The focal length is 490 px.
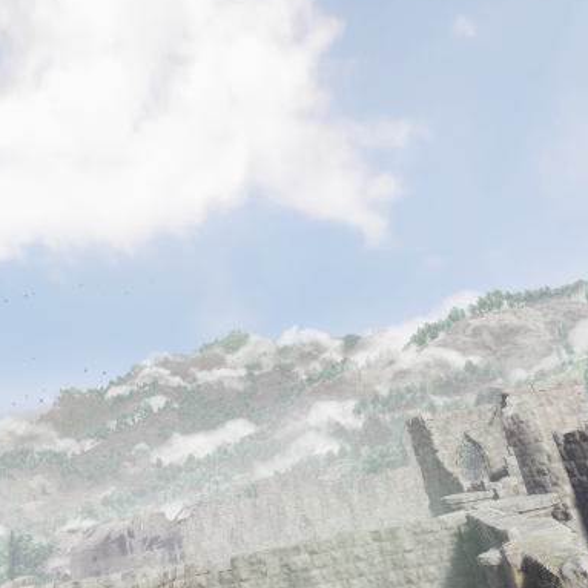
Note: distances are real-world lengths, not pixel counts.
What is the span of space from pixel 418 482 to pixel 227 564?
3900 cm

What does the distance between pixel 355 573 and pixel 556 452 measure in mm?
7065

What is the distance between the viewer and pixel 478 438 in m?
27.0

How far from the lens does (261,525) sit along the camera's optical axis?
165 feet

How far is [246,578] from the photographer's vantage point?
13.8m

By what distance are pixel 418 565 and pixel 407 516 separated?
125 feet

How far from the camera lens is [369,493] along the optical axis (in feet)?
161

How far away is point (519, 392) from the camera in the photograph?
884 inches

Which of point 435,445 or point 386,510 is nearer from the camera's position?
point 435,445

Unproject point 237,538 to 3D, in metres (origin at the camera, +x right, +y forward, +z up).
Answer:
(-7.54, 59.95, -32.64)

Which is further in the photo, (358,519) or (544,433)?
(358,519)

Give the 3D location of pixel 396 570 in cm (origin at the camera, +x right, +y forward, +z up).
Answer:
(293, 1321, -802)

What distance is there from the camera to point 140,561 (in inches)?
2033

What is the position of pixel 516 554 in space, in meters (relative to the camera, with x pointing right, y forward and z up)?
(4.05, 8.65, -4.86)

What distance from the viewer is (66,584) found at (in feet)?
47.6

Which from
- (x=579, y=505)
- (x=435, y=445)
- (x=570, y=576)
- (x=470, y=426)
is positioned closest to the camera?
(x=570, y=576)

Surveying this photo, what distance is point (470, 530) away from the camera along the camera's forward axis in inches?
511

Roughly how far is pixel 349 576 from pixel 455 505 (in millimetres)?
8981

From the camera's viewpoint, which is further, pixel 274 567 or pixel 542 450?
pixel 542 450

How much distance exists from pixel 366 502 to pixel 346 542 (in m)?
38.5

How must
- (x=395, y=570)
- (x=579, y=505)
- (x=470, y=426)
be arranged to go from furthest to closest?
1. (x=470, y=426)
2. (x=579, y=505)
3. (x=395, y=570)

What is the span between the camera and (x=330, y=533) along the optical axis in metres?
48.6

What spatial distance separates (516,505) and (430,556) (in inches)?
111
